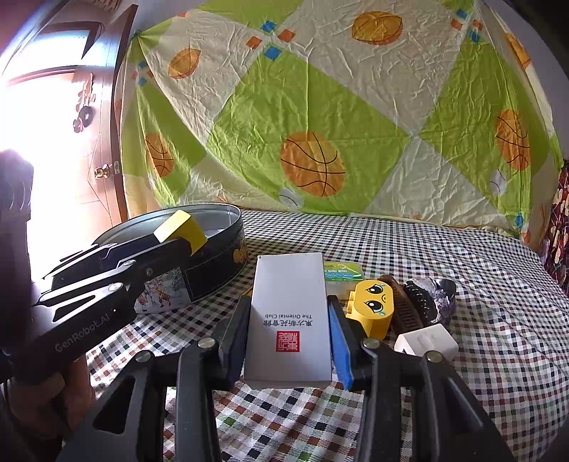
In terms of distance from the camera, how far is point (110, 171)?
663 mm

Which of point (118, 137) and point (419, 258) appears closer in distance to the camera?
point (419, 258)

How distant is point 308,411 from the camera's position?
11.6cm

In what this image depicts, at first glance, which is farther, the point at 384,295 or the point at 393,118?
the point at 393,118

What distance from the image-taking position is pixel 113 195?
0.71 metres

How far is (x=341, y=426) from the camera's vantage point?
102mm

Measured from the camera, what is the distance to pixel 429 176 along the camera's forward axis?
1.320 ft

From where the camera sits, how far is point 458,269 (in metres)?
0.27

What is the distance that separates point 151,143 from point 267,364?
2.573ft

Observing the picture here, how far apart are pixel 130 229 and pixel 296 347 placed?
1.362ft

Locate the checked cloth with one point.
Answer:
[462, 256]

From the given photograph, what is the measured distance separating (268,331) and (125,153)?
0.89m

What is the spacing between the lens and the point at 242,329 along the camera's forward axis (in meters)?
0.09

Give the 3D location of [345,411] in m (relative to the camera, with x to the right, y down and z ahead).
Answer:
(0.040, 0.114, 0.114)

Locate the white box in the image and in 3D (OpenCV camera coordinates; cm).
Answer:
[289,313], at (0.1, 3.4, 10.5)

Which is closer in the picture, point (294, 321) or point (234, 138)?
point (294, 321)

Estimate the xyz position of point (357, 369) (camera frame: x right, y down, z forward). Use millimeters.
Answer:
(25, 45, 67)

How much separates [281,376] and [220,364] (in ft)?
0.10

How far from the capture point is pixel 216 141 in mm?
534
